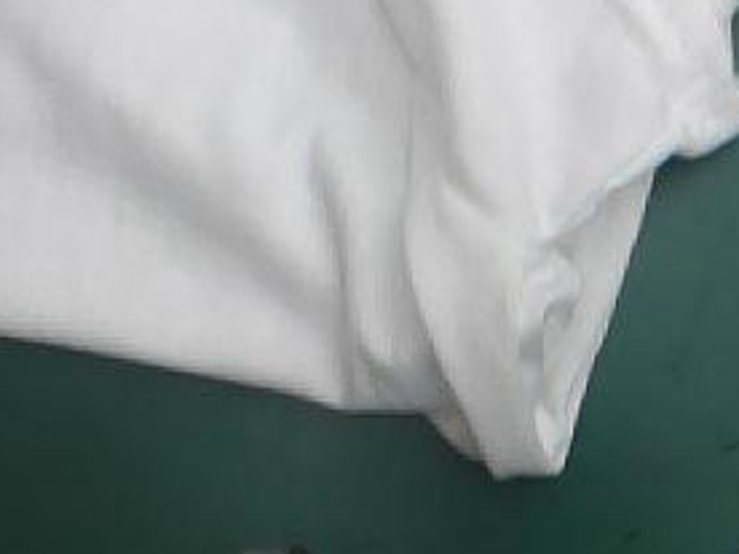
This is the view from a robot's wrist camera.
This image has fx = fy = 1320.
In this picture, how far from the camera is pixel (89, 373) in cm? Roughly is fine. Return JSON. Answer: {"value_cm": 31}
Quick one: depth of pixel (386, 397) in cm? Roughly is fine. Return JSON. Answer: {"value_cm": 30}
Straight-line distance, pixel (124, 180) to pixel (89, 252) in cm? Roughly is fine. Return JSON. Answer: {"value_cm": 2}
